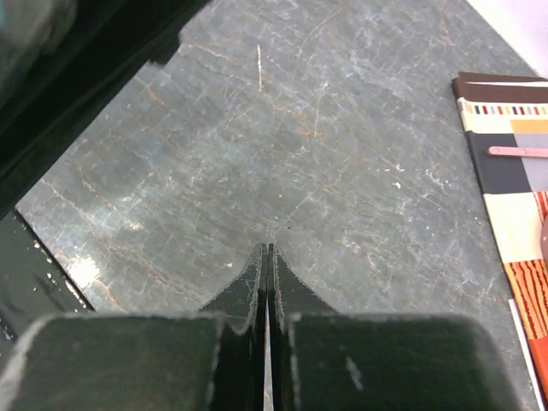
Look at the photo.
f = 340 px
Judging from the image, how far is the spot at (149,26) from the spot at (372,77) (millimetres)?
431 millimeters or so.
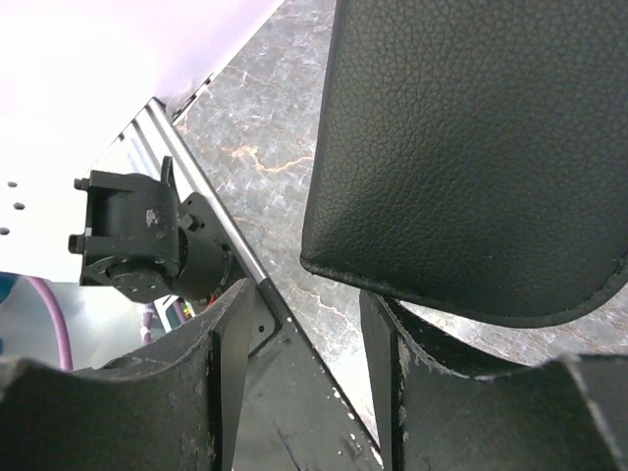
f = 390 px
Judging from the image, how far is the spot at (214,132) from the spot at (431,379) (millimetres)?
454 millimeters or so.
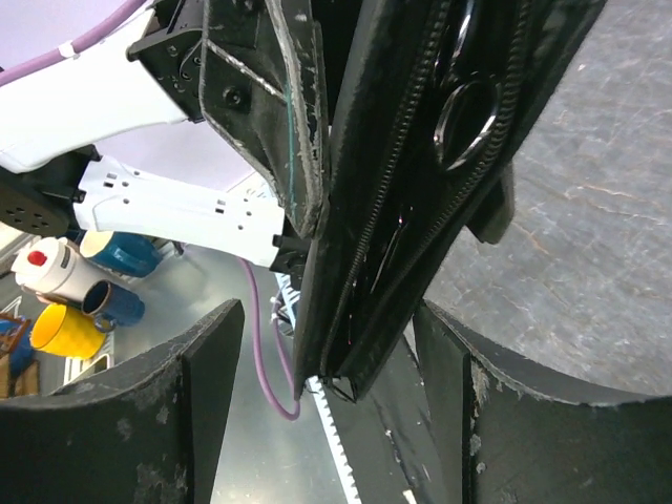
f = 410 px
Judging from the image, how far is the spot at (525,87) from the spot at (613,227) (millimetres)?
428 millimeters or so.
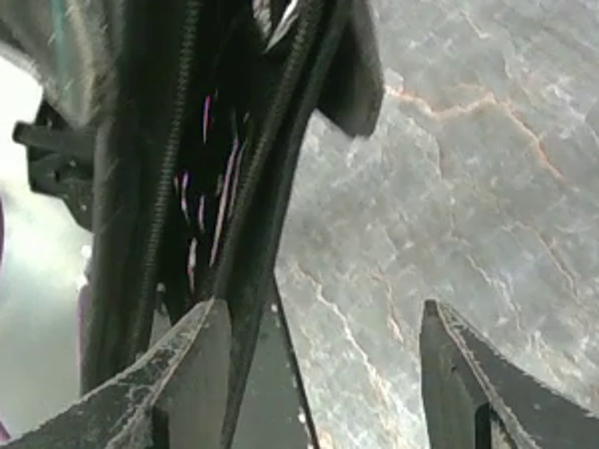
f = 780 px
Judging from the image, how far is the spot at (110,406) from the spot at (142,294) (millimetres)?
83 millimeters or so.
